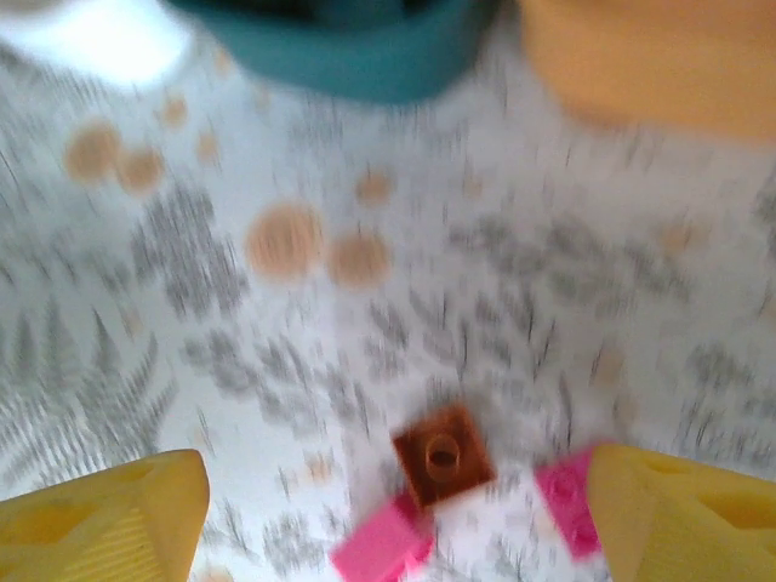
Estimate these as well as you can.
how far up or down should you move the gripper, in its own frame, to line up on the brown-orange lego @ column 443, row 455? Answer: down: 6.1cm
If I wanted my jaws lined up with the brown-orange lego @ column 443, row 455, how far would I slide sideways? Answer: right: 1.9cm
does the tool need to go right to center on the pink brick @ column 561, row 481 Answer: yes
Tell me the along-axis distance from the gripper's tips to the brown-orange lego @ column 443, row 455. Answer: ~6.7cm
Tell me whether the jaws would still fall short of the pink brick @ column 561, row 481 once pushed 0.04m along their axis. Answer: yes
